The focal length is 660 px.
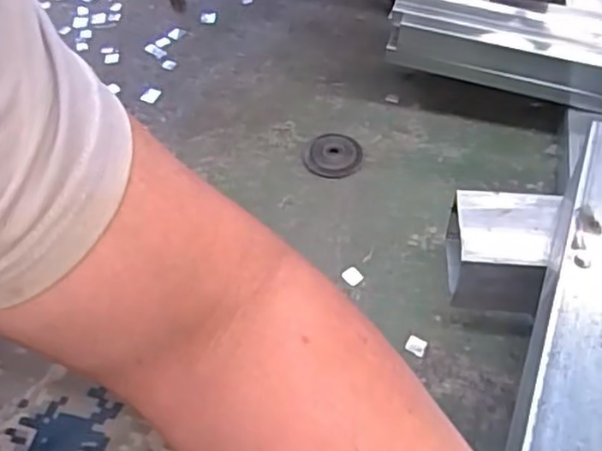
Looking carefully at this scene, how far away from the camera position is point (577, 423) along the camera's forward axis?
463 millimetres

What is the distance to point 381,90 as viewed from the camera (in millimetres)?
1104

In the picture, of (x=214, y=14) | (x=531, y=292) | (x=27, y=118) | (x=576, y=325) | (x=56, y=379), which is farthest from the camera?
(x=214, y=14)

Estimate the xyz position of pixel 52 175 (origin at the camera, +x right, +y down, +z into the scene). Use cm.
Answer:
(-7.6, -1.6, 20.6)

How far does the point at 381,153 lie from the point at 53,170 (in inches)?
33.18

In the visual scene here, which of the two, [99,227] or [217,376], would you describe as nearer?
[99,227]

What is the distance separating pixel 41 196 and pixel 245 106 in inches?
36.00

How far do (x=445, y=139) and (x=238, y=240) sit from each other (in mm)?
810

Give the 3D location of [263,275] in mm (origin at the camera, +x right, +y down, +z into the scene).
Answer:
(-14, 19, 262)

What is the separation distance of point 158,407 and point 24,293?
82 millimetres

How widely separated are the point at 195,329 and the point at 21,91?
4.24 inches

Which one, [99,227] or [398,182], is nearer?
[99,227]

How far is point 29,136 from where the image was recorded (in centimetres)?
20.0

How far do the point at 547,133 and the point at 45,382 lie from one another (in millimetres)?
878

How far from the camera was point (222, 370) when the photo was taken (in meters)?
0.259

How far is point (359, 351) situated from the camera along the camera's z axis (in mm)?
268

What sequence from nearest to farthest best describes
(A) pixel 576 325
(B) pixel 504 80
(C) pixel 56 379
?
(C) pixel 56 379 < (A) pixel 576 325 < (B) pixel 504 80

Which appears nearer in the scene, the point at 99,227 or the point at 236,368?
the point at 99,227

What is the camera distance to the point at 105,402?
338 millimetres

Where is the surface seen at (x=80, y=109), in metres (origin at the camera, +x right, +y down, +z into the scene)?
(-0.071, -0.038, 0.214)

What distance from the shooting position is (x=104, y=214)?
218mm

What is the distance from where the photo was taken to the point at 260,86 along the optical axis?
1.124 metres

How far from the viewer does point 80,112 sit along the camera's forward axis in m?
0.213
